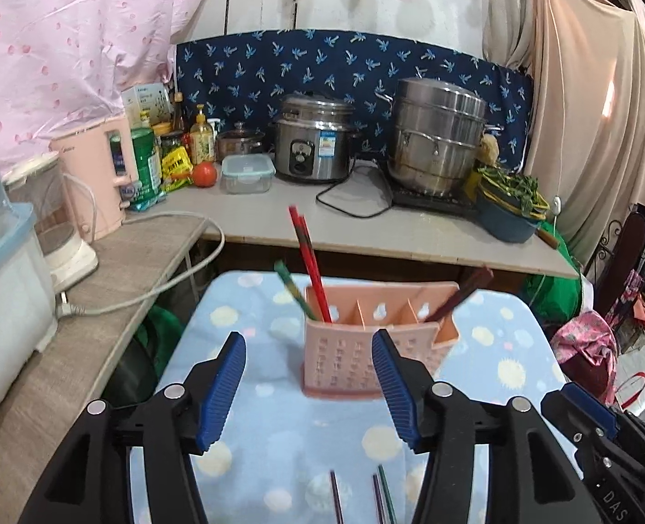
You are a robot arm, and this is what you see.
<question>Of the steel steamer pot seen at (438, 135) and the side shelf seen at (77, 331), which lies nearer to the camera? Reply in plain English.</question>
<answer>Between the steel steamer pot seen at (438, 135) and the side shelf seen at (77, 331), the one closer to the camera is the side shelf.</answer>
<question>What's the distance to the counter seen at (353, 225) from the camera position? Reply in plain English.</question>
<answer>From the viewpoint of this photo, the counter seen at (353, 225) is 65.0 cm away.</answer>
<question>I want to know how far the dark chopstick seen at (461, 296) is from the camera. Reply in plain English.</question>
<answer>Relative to the camera, the dark chopstick seen at (461, 296) sits at a depth of 24.9 cm.</answer>
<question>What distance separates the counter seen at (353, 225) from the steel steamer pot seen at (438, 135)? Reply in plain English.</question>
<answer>The vector from the counter seen at (353, 225) to the steel steamer pot seen at (438, 135) has a length of 33.3 cm.</answer>
